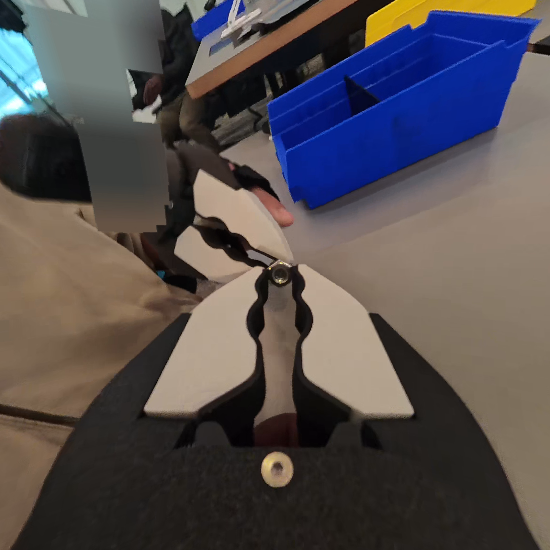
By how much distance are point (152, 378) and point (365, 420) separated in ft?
0.184

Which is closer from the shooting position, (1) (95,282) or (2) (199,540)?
(2) (199,540)

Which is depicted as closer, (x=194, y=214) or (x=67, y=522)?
(x=67, y=522)

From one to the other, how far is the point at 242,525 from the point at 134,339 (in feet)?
0.979

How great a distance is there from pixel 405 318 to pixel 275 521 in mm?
236

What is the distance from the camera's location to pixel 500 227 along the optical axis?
0.849ft

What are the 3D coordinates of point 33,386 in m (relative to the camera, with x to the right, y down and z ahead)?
(-0.197, 0.092, 0.212)

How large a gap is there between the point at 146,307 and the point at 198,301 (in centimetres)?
7.5

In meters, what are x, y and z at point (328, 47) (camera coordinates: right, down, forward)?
(0.134, -0.559, 0.675)

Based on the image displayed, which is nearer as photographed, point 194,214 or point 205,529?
point 205,529

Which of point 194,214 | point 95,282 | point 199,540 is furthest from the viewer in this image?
point 95,282

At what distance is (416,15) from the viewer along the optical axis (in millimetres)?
470

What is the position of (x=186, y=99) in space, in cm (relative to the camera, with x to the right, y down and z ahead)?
(-59.0, -117.1, 184.2)

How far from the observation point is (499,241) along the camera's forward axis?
0.251 metres

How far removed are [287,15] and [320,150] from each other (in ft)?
1.679

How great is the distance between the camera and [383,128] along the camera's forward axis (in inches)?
12.78

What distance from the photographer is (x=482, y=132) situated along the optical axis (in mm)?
351

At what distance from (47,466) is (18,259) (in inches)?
7.03

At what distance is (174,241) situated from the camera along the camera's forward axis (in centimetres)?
20.4

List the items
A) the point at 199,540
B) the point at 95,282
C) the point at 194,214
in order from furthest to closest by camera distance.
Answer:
the point at 95,282, the point at 194,214, the point at 199,540

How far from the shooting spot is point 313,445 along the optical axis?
204mm

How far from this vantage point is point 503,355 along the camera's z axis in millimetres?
192

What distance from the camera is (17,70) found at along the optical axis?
337.9 cm
